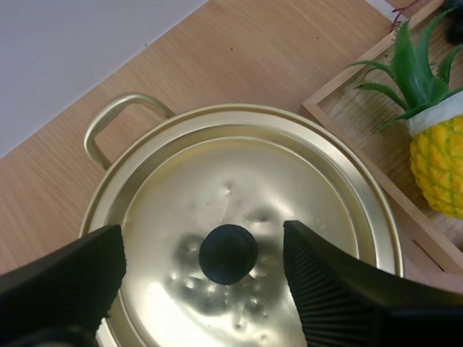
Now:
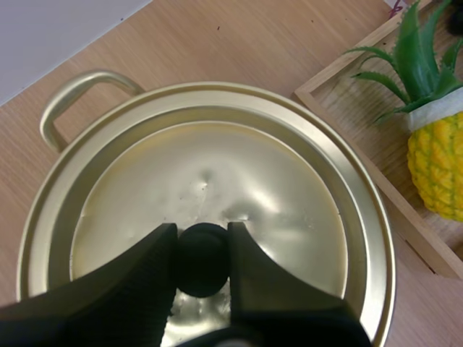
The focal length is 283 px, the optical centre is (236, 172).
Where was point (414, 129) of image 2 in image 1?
[414, 134]
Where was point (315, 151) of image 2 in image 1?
[319, 156]
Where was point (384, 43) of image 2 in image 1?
[386, 55]
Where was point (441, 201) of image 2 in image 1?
[442, 200]
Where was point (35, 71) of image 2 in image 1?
[72, 95]
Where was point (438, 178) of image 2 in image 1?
[437, 178]
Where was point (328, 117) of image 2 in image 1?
[334, 126]
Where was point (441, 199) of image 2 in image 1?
[442, 198]
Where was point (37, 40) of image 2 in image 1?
[74, 67]
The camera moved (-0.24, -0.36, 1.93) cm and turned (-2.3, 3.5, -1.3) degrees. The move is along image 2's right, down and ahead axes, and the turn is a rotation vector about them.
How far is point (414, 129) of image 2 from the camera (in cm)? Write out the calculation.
Match in image 1: (414, 134)
Lens distortion: small
Corrected for the turn = (414, 134) rotated by (2.3, -3.5, 1.3) degrees = (393, 128)
Disparity in x = 393 - 414 = -21 px
Pixels from centre = 393 - 236 = 157 px
Depth = (focal length * move right - pixels from centre * move ahead) / disparity = (283 * (-0.24) - 157 * 1.93) / (-21) = (-67.92 - 303.01) / (-21) = -370.93 / (-21) = 17.7 cm
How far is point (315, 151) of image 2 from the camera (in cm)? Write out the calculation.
Match in image 1: (319, 156)
Lens distortion: small
Corrected for the turn = (319, 156) rotated by (2.3, -3.5, 1.3) degrees = (301, 147)
Disparity in x = 301 - 315 = -14 px
Pixels from centre = 301 - 236 = 65 px
Depth = (focal length * move right - pixels from centre * move ahead) / disparity = (283 * (-0.24) - 65 * 1.93) / (-14) = (-67.92 - 125.45) / (-14) = -193.37 / (-14) = 13.8 cm
